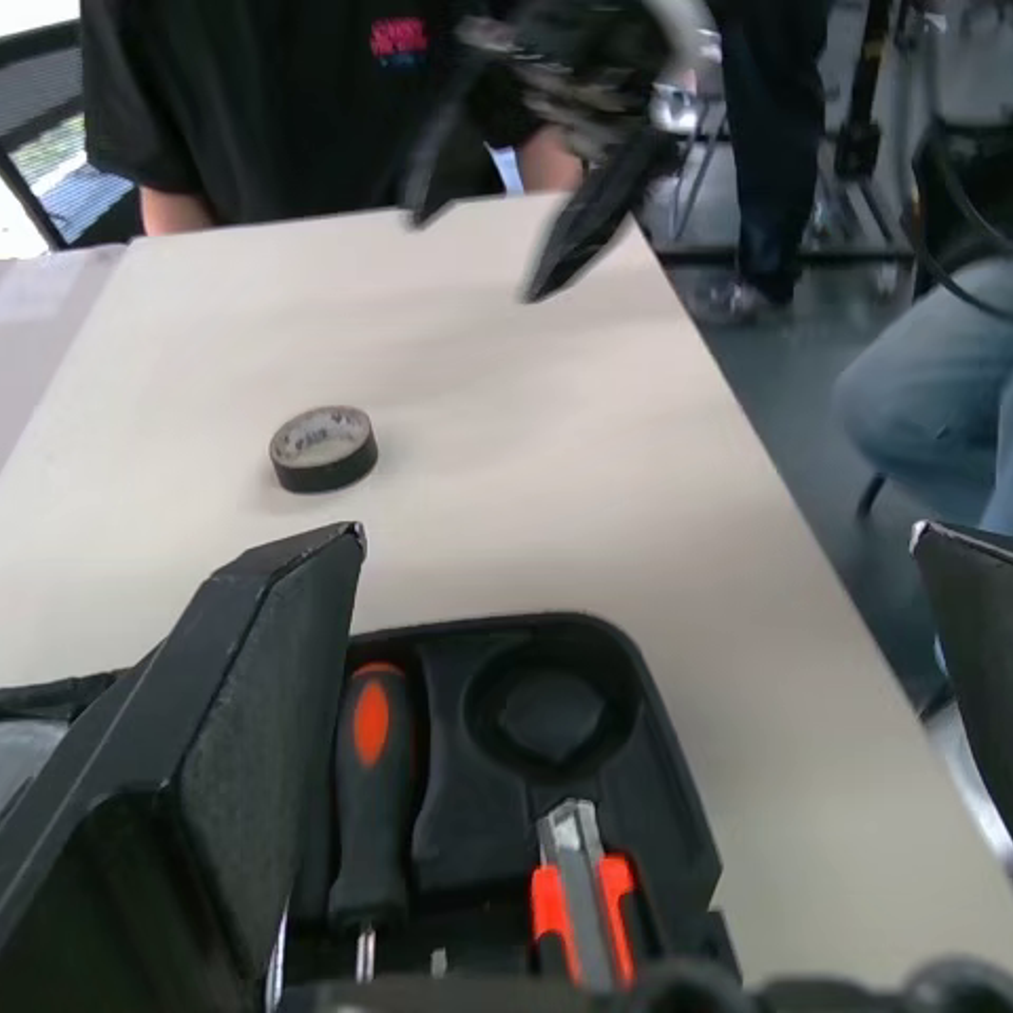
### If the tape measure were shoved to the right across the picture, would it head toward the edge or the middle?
the middle

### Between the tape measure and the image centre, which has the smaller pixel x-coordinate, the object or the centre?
the object

